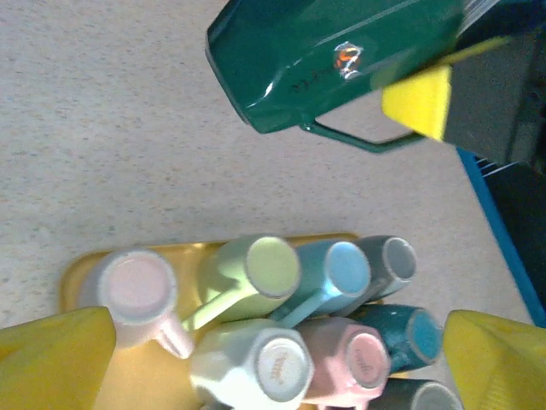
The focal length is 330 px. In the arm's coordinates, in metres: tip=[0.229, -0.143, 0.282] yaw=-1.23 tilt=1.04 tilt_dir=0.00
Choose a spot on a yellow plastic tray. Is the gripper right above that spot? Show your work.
Yellow plastic tray: pixel (145, 379)
Going straight down, the gripper lands at: (132, 357)
Error right in the picture ≈ 0.015 m
Error up in the picture ≈ -0.017 m
Picture right, in the arm's axes = (cos(yaw), sin(yaw)) = (cos(-1.23), sin(-1.23)) = (0.334, -0.942)
Picture up, in the arm's axes = (-sin(yaw), cos(yaw)) = (0.942, 0.334)
Move = error right · picture right + error up · picture up = 0.015 · (0.334, -0.942) + (-0.017) · (0.942, 0.334) = (-0.011, -0.020) m
Target = tip + move = (0.229, -0.143) + (-0.011, -0.020) = (0.218, -0.163) m
Length of the move = √((-0.011)² + (-0.020)²) = 0.023 m
Lined up (within 0.02 m)? 0.023 ≥ 0.02, so no
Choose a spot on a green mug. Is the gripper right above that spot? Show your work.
Green mug: pixel (252, 273)
Going straight down, the gripper lands at: (132, 357)
Error right in the picture ≈ 0.068 m
Error up in the picture ≈ 0.064 m
Picture right, in the arm's axes = (cos(yaw), sin(yaw)) = (cos(-1.23), sin(-1.23)) = (0.334, -0.942)
Picture up, in the arm's axes = (-sin(yaw), cos(yaw)) = (0.942, 0.334)
Move = error right · picture right + error up · picture up = 0.068 · (0.334, -0.942) + 0.064 · (0.942, 0.334) = (0.083, -0.043) m
Target = tip + move = (0.229, -0.143) + (0.083, -0.043) = (0.312, -0.186) m
Length of the move = √(0.083² + (-0.043)²) = 0.093 m
Lined up (within 0.02 m)? 0.093 ≥ 0.02, so no
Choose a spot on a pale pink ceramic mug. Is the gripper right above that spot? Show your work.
Pale pink ceramic mug: pixel (347, 350)
Going straight down, the gripper lands at: (132, 357)
Error right in the picture ≈ 0.157 m
Error up in the picture ≈ 0.008 m
Picture right, in the arm's axes = (cos(yaw), sin(yaw)) = (cos(-1.23), sin(-1.23)) = (0.334, -0.942)
Picture up, in the arm's axes = (-sin(yaw), cos(yaw)) = (0.942, 0.334)
Move = error right · picture right + error up · picture up = 0.157 · (0.334, -0.942) + 0.008 · (0.942, 0.334) = (0.060, -0.145) m
Target = tip + move = (0.229, -0.143) + (0.060, -0.145) = (0.289, -0.288) m
Length of the move = √(0.060² + (-0.145)²) = 0.157 m
Lined up (within 0.02 m)? 0.157 ≥ 0.02, so no
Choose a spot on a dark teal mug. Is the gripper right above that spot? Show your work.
Dark teal mug: pixel (410, 332)
Going straight down, the gripper lands at: (132, 357)
Error right in the picture ≈ 0.247 m
Error up in the picture ≈ 0.028 m
Picture right, in the arm's axes = (cos(yaw), sin(yaw)) = (cos(-1.23), sin(-1.23)) = (0.334, -0.942)
Picture up, in the arm's axes = (-sin(yaw), cos(yaw)) = (0.942, 0.334)
Move = error right · picture right + error up · picture up = 0.247 · (0.334, -0.942) + 0.028 · (0.942, 0.334) = (0.109, -0.223) m
Target = tip + move = (0.229, -0.143) + (0.109, -0.223) = (0.338, -0.366) m
Length of the move = √(0.109² + (-0.223)²) = 0.248 m
Lined up (within 0.02 m)? 0.248 ≥ 0.02, so no
